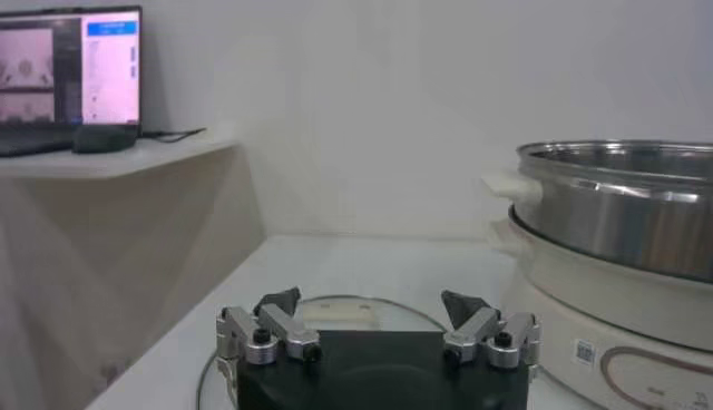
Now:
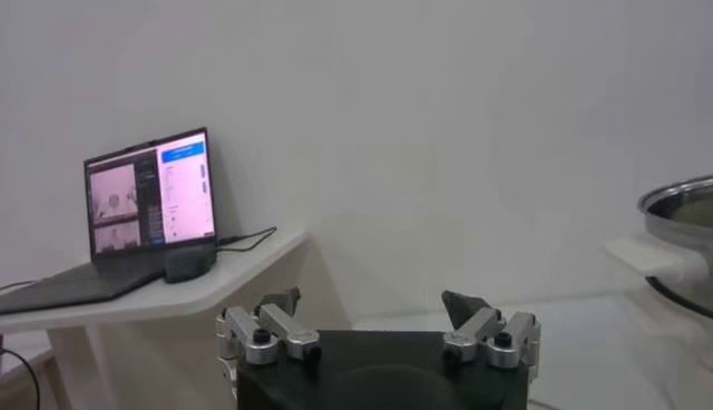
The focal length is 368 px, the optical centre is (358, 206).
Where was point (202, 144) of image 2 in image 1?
[135, 24]
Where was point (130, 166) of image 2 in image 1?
[48, 31]
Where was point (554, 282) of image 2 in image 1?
[453, 223]
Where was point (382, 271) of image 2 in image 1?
[304, 189]
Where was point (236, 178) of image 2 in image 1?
[170, 71]
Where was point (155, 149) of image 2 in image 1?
[80, 18]
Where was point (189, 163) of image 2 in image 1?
[119, 42]
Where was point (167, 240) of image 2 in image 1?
[85, 120]
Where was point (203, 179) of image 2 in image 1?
[132, 64]
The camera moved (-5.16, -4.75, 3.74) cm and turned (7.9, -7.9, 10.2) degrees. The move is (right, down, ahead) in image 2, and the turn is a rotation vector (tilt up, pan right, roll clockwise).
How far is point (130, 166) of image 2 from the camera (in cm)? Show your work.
In image 1: (48, 31)
Lens distortion: small
With the camera's turn undone = (48, 31) rotated by (-7.9, 7.9, -10.2) degrees = (119, 148)
Disparity in y = 148 - 166 = -18 px
Pixels from centre = 148 - 206 = -58 px
Depth = (focal length * move down - pixels from centre * move ahead) / disparity = (368 * (-4.75) - (-58) * 3.74) / (-18) = (-1748 - (-216.92)) / (-18) = -1531.08 / (-18) = 85.1 cm
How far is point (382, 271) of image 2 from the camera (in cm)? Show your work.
In image 1: (304, 189)
Lens distortion: small
With the camera's turn undone = (304, 189) rotated by (-7.9, 7.9, -10.2) degrees = (357, 245)
Disparity in y = 245 - 271 = -26 px
Pixels from centre = 245 - 206 = 39 px
Depth = (focal length * move down - pixels from centre * move ahead) / disparity = (368 * (-4.75) - 39 * 3.74) / (-26) = (-1748 - 145.86) / (-26) = -1893.86 / (-26) = 72.8 cm
